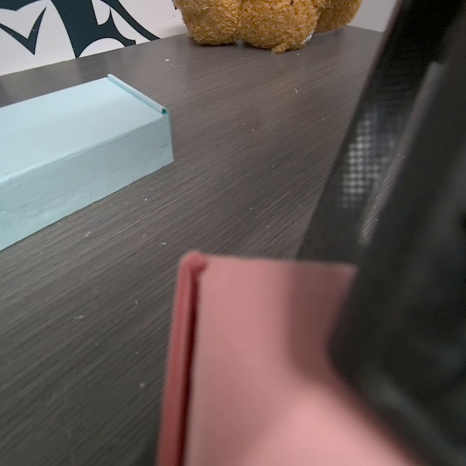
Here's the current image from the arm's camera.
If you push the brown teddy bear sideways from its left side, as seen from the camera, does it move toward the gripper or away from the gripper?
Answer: Away from the gripper
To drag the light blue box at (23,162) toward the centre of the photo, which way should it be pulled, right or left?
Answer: Right
